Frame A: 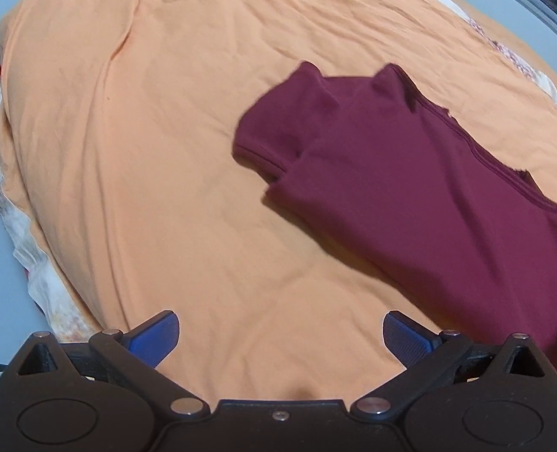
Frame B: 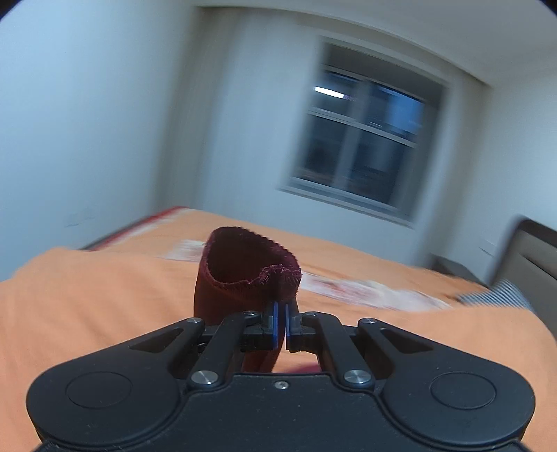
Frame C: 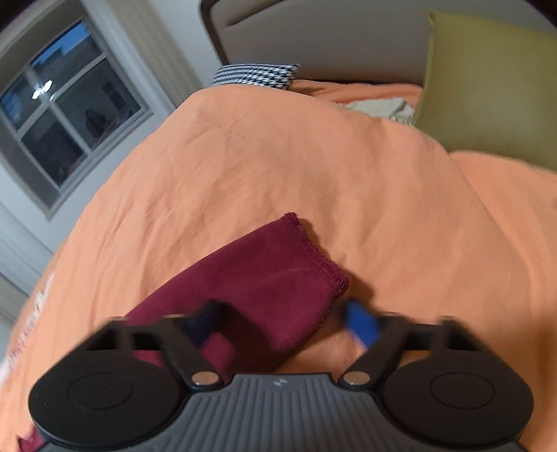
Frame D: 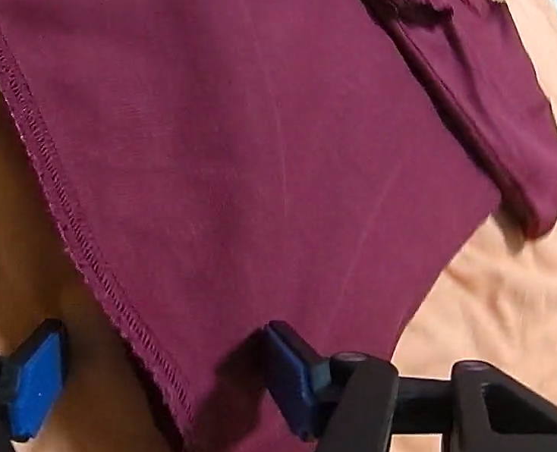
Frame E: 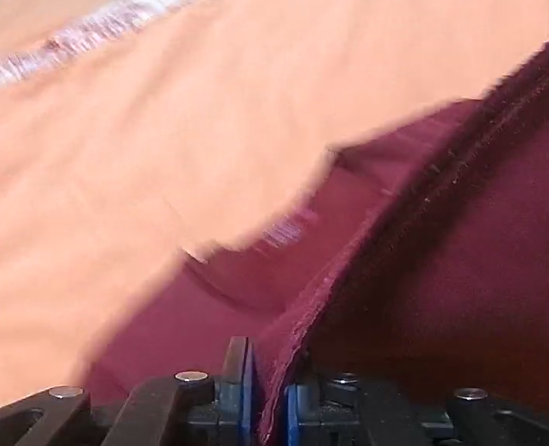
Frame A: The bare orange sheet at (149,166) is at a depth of 30.1 centimetres.
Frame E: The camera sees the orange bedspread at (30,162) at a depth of 54.5 centimetres.
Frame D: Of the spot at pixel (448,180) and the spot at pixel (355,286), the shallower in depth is the spot at pixel (355,286).
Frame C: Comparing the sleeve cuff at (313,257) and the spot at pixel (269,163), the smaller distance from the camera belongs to the sleeve cuff at (313,257).
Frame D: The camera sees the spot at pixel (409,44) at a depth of 33.8 centimetres.
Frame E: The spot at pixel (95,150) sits 54.4 centimetres from the camera.
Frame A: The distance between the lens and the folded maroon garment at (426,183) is 30.1 centimetres.
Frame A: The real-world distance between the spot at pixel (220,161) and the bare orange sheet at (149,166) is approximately 7.4 centimetres.
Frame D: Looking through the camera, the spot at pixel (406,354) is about 26.1 centimetres away.
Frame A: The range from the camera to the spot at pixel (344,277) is 28.8 centimetres.
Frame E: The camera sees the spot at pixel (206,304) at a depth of 37.9 centimetres.
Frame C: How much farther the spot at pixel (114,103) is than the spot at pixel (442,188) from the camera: 189.8 centimetres.
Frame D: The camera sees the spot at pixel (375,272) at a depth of 25.1 centimetres.
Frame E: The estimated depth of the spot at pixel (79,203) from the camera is 50.0 centimetres.
